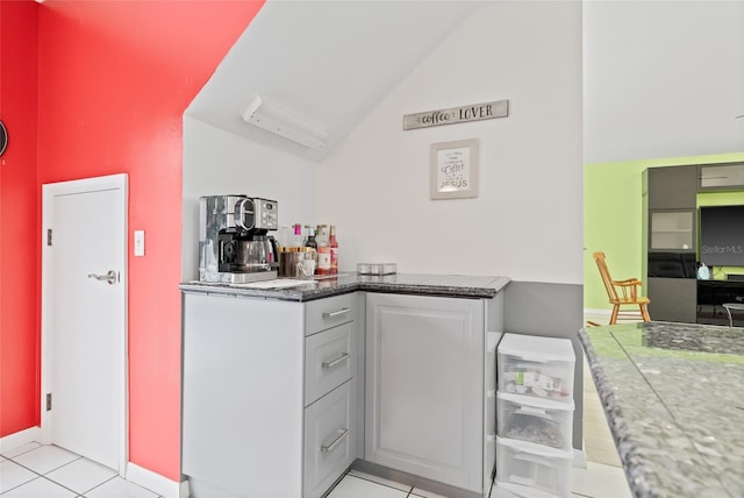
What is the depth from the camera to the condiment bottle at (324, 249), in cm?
248.2
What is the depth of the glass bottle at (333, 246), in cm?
256.4
